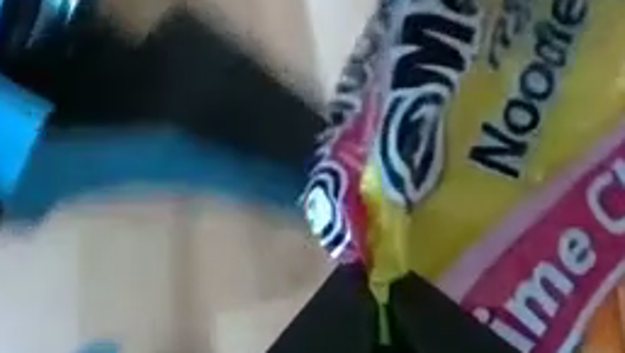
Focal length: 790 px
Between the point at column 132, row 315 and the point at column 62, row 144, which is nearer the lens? point at column 62, row 144
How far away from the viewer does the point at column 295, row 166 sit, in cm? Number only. 14
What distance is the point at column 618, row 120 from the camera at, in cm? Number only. 12
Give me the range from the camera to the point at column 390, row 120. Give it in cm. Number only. 11
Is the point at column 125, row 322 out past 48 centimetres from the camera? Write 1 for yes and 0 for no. 0
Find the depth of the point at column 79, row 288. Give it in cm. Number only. 24
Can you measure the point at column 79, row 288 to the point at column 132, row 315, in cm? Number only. 2
